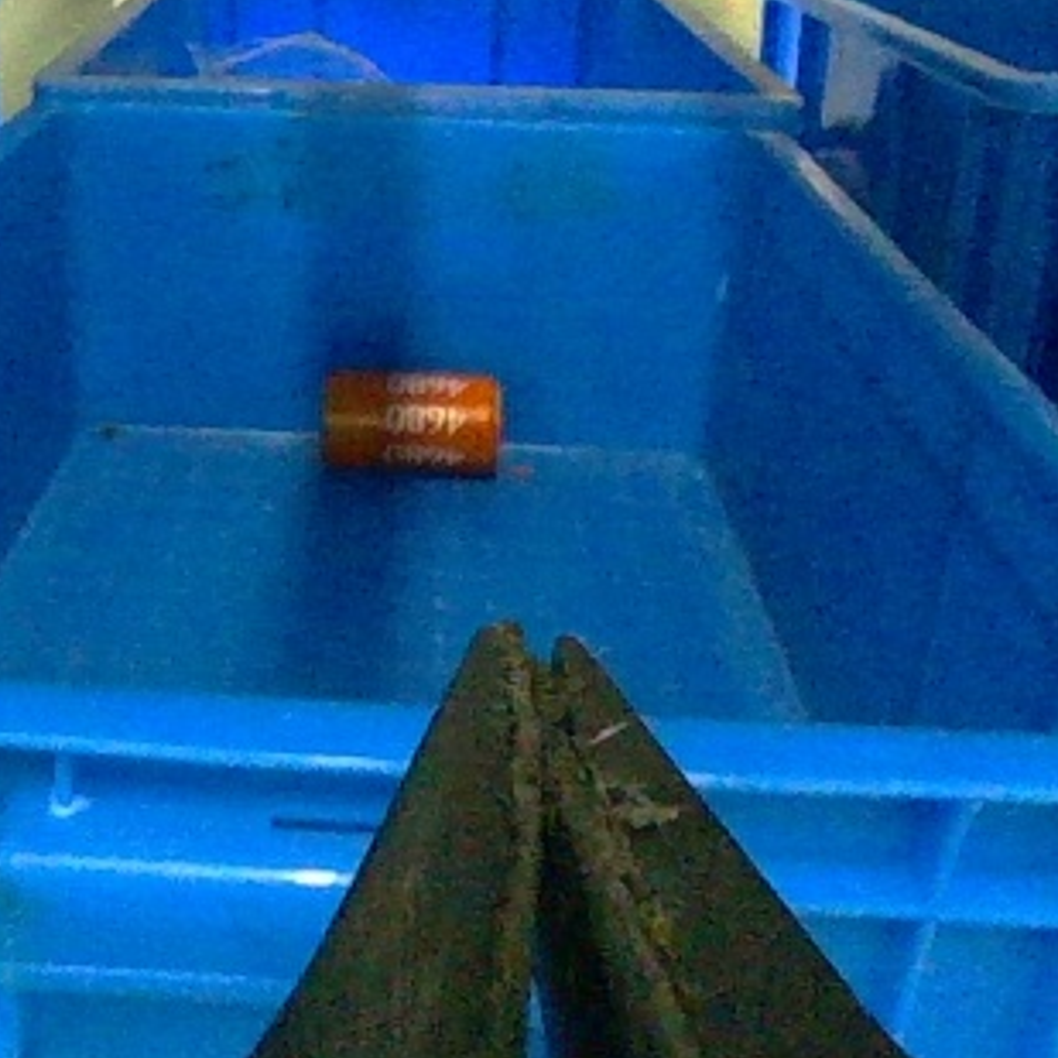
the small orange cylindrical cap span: 7.8 centimetres
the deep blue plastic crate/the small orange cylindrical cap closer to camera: the deep blue plastic crate
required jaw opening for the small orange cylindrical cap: 4.4 centimetres
